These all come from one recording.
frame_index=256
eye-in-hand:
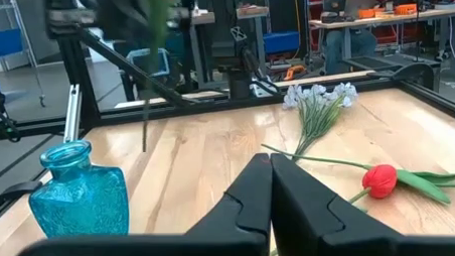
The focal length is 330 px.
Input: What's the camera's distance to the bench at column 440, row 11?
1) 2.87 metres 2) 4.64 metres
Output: 1)
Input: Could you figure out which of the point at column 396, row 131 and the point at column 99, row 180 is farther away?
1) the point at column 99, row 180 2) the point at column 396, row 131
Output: 2)
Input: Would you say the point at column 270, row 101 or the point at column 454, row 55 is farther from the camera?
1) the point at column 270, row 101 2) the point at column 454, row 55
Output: 2)
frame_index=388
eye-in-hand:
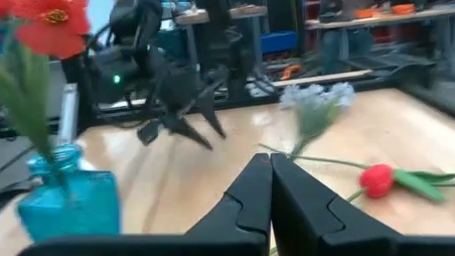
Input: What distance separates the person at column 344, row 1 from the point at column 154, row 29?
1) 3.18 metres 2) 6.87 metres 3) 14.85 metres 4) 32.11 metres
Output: 1)
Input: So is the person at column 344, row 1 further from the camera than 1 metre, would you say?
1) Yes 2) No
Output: 1)
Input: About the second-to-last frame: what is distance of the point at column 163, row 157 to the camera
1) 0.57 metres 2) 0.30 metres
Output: 1)
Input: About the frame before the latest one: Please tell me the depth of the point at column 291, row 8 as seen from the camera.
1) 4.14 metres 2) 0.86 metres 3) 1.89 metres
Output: 1)
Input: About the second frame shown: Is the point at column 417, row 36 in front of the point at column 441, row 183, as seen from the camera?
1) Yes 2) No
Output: 2)
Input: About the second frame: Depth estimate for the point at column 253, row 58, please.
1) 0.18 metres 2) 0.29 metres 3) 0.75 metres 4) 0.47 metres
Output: 3)
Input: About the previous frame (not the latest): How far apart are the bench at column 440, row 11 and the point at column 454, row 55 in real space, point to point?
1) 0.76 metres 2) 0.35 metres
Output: 1)
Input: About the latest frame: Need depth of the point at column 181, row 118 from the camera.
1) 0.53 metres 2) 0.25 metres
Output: 1)
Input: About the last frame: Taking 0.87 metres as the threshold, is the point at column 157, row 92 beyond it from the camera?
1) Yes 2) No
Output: 2)
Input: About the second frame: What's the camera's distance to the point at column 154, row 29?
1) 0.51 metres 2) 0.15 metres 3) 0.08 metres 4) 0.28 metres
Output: 1)
